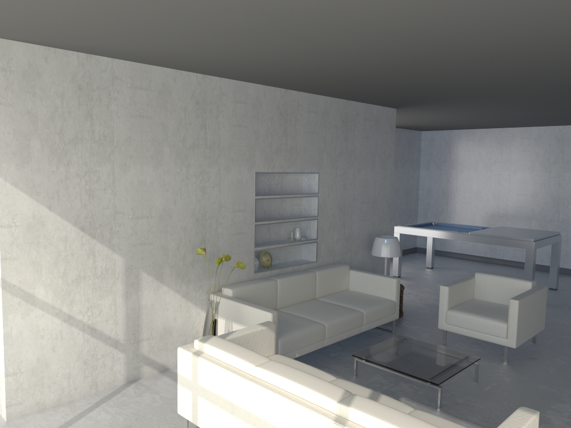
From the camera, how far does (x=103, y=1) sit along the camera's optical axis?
2354 mm

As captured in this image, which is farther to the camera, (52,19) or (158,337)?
(158,337)

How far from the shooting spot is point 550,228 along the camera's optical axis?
8466 mm

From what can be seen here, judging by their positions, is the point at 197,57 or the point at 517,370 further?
the point at 517,370

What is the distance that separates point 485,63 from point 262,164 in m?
2.15

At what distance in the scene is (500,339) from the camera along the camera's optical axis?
14.7 feet

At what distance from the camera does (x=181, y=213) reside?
13.7ft

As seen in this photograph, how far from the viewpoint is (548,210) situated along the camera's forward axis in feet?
27.8

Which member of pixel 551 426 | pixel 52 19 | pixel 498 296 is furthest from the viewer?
pixel 498 296

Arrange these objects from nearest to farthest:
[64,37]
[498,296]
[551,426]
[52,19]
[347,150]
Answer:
[52,19], [64,37], [551,426], [498,296], [347,150]

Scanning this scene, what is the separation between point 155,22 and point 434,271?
6884 mm

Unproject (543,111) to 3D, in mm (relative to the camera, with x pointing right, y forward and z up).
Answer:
(3330, 6371, 1318)

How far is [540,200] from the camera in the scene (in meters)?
8.56

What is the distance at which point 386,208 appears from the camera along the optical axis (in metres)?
6.38

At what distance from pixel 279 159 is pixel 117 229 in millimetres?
1820

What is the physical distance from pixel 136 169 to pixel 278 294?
1.81 m

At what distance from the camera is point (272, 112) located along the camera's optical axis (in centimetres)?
482

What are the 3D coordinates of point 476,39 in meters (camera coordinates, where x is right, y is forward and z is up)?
(1.12, 2.90, 1.03)

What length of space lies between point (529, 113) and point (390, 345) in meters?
4.10

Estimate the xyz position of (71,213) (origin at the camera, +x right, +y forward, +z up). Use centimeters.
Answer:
(-152, 350, 0)

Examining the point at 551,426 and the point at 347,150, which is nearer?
the point at 551,426

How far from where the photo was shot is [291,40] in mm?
3027

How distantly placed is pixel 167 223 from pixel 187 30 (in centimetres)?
172
